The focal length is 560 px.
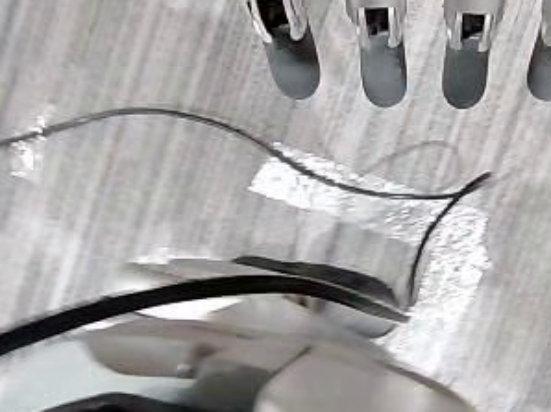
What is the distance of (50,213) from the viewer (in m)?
0.700

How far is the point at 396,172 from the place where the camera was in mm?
591

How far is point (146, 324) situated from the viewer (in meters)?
0.267

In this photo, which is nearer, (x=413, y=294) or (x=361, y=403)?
(x=361, y=403)

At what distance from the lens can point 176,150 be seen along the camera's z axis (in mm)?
651

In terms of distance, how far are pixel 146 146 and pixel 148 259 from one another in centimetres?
12.4

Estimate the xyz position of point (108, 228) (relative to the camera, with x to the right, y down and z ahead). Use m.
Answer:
(-0.176, 0.024, 0.682)

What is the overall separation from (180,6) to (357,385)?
20.80 inches

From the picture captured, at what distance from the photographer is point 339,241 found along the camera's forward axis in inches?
24.19

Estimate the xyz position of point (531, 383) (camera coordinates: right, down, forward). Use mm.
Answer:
(278, 197, 570)

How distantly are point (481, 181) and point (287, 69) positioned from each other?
45.6cm

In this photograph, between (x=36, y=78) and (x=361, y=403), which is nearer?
(x=361, y=403)

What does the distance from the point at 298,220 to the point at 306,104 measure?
127mm

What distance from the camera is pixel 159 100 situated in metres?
0.650

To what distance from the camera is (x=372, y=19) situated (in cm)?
15.5

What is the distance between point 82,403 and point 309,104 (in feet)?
1.446

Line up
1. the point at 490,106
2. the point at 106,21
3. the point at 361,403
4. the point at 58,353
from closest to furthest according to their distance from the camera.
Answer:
1. the point at 361,403
2. the point at 58,353
3. the point at 490,106
4. the point at 106,21

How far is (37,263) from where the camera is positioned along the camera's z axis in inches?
28.02

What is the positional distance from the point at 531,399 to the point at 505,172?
9.98 inches

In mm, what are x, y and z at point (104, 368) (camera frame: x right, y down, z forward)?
(-62, 62, 239)

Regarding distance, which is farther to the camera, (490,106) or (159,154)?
(159,154)

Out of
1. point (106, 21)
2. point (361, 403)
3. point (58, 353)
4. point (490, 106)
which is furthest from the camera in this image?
point (106, 21)

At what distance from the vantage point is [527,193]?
0.551 metres
